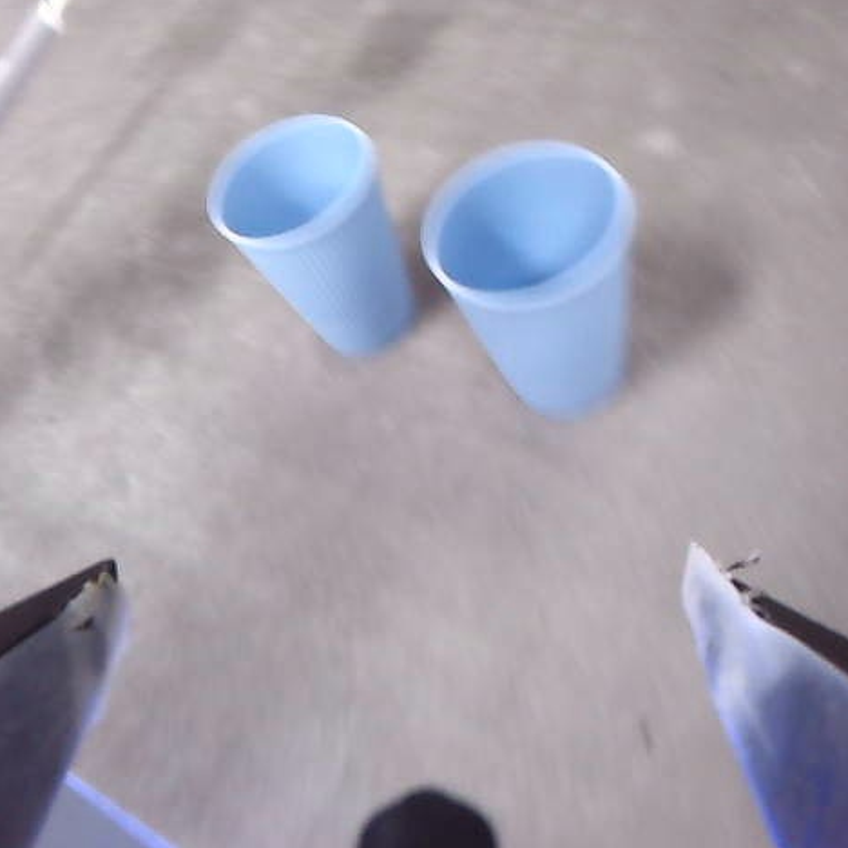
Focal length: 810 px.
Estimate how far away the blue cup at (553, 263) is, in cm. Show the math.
Actual span ≈ 12.1 cm
Edge pixels: (482, 157), (625, 369)
Span in pixels = √((625 − 482)² + (369 − 157)²) = 256 px
Depth = focal length × actual span / span in pixels = 810 × 12.1 / 256 = 38.3 cm
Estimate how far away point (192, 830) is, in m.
0.355
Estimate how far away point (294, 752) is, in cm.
35.8
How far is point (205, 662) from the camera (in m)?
0.394
